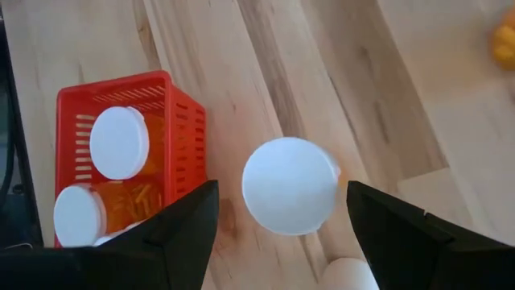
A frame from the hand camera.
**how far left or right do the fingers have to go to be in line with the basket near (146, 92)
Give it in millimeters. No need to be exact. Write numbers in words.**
Left by ninety-two millimetres

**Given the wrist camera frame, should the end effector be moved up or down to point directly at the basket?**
Up

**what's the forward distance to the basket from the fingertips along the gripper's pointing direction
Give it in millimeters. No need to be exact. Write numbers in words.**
Eighty-eight millimetres

